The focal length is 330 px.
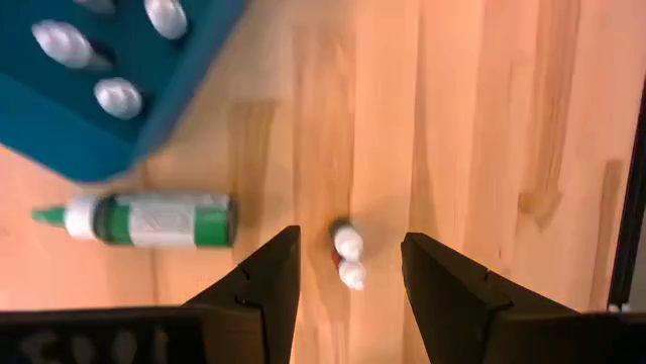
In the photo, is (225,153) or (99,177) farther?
(225,153)

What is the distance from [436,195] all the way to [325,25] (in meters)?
0.146

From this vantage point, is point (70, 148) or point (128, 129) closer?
point (70, 148)

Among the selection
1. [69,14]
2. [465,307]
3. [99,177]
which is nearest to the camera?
[465,307]

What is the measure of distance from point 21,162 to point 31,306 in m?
0.100

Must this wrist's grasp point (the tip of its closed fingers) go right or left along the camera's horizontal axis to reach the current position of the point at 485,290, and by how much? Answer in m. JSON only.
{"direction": "right", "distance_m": 0.022}

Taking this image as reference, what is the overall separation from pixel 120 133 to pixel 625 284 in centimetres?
42.4

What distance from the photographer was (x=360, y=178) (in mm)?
239

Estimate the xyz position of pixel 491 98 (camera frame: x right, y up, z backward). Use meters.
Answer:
(0.123, 0.064, -0.241)

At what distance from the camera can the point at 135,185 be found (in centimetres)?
21.9

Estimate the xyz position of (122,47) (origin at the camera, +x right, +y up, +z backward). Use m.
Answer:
(-0.127, 0.086, -0.203)

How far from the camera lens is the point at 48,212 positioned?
0.644 ft

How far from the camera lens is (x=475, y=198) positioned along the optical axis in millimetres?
254

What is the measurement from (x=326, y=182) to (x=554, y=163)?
18.4 centimetres

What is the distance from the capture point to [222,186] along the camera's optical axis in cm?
22.7

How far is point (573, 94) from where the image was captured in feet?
0.818

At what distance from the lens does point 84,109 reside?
206 millimetres

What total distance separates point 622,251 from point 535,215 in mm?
94

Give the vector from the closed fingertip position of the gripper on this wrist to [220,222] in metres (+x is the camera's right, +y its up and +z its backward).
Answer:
(-0.074, -0.004, -0.088)

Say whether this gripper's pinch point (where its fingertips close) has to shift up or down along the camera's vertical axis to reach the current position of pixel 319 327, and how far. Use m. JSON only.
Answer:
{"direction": "down", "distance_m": 0.092}

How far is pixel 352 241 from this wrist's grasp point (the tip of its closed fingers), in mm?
98

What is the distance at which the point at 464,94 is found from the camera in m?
0.238

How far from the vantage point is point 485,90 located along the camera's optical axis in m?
0.240

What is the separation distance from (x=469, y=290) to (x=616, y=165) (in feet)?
0.952

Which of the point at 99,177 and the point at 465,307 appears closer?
the point at 465,307

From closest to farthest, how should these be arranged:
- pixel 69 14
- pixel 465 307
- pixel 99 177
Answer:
pixel 465 307, pixel 99 177, pixel 69 14

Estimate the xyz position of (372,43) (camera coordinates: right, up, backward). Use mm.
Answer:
(32, 97, -224)
